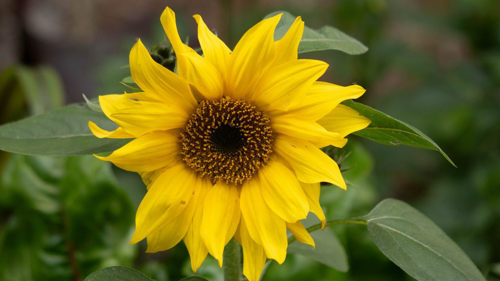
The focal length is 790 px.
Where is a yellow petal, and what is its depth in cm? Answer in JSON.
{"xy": [195, 229], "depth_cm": 37.7}
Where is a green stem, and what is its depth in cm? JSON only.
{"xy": [331, 224], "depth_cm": 40.1}
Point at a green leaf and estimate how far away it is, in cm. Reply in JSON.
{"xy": [392, 130], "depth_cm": 37.5}
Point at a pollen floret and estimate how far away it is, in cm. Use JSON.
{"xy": [226, 140], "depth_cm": 41.8}
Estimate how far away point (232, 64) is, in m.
0.374
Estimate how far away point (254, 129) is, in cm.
40.2
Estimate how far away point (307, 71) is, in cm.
36.3
